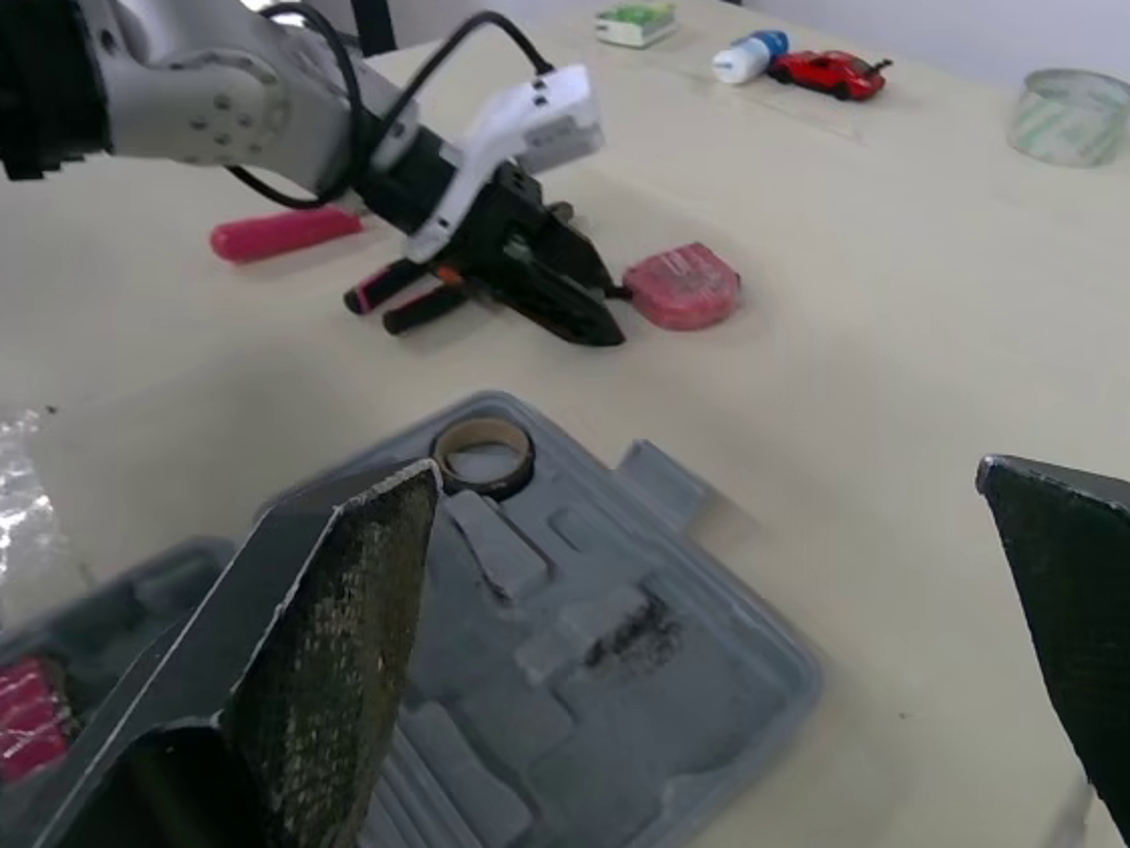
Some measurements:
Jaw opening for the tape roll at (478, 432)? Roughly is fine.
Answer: 4cm
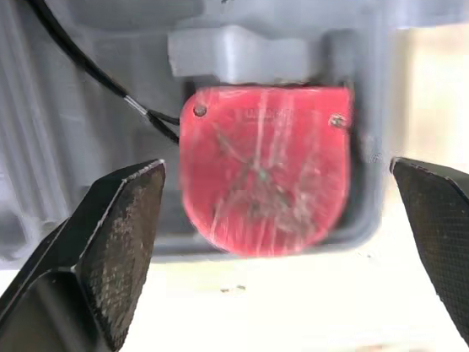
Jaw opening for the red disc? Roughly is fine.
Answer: 5cm
